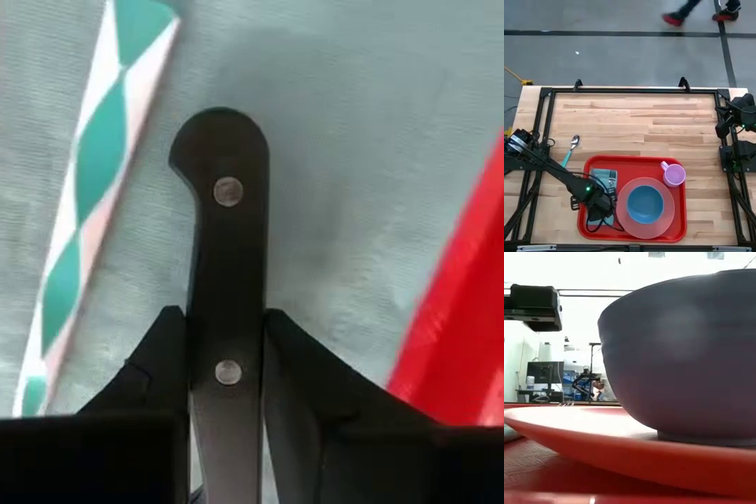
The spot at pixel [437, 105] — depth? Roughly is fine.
11 centimetres.
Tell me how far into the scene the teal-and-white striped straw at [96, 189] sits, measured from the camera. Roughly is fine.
Its depth is about 11 centimetres.
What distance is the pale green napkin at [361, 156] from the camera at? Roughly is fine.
The depth is 11 centimetres.
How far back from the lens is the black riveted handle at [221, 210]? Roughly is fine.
Maybe 10 centimetres.
